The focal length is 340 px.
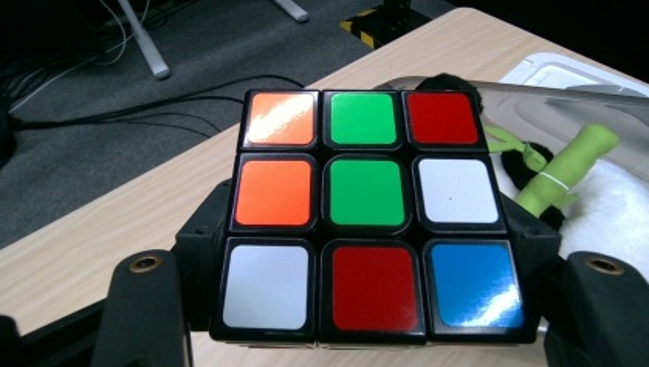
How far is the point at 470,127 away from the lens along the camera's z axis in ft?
0.283

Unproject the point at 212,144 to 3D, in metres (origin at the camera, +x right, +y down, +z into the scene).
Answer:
(-0.133, -0.046, 0.400)

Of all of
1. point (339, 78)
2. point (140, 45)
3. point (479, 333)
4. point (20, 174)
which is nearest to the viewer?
point (479, 333)

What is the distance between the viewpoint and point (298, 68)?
1.524m

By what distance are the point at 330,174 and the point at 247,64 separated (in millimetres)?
1634

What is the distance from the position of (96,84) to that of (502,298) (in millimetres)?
1906

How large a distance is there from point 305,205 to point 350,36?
1.743 m

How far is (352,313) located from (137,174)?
1343mm

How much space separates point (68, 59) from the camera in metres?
1.658

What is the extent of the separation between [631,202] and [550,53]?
0.356 meters

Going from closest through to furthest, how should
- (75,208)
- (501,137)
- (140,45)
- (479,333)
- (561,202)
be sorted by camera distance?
(479,333) → (561,202) → (501,137) → (75,208) → (140,45)

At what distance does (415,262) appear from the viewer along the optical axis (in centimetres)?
7.0

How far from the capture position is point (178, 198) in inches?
14.02

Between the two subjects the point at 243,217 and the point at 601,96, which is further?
the point at 601,96

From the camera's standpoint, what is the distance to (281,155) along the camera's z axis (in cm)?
8.3

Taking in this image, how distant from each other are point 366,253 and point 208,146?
0.365m

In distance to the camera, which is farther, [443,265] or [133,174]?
[133,174]

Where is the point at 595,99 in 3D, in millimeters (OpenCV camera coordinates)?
(180, -56, 222)

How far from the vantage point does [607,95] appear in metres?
0.222

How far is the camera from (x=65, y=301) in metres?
0.298

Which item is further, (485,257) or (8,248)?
(8,248)

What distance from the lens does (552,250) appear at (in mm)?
72

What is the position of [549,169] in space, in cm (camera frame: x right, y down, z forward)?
(12.7, -0.8, 18.9)
